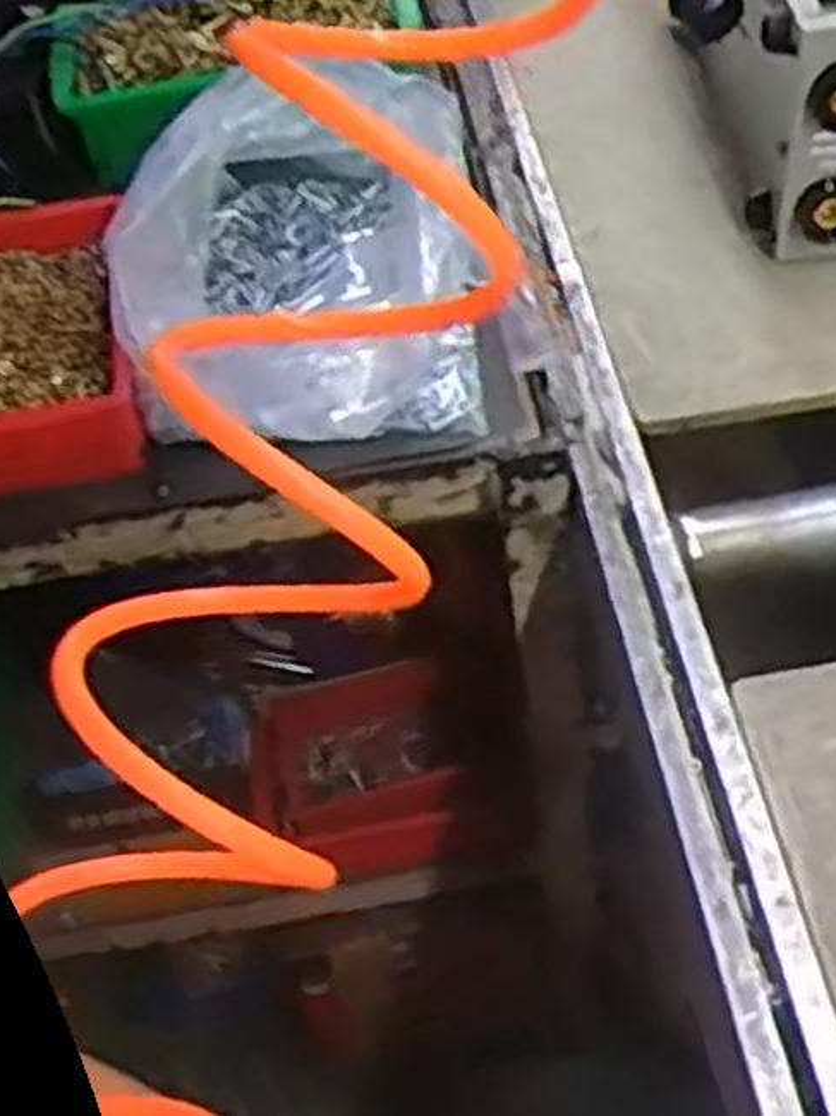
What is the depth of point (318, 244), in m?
0.698
